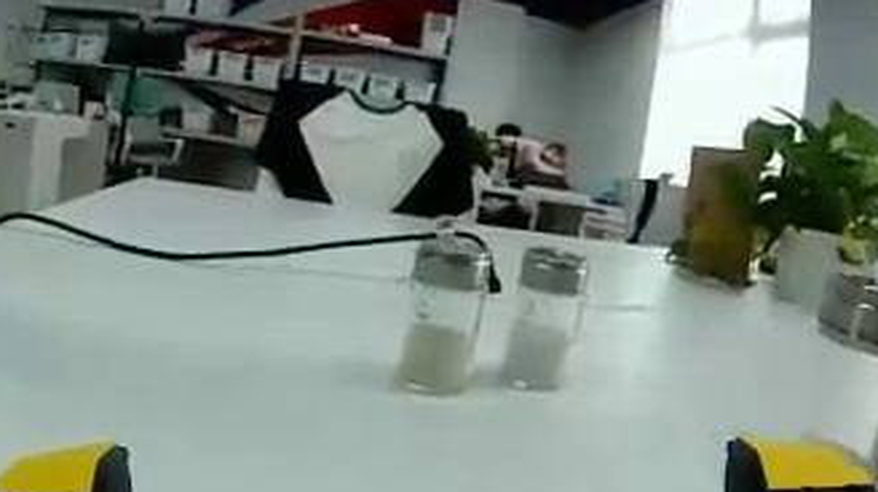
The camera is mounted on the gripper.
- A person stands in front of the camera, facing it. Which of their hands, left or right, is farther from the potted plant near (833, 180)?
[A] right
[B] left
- A
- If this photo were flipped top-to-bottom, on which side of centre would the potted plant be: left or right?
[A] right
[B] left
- A
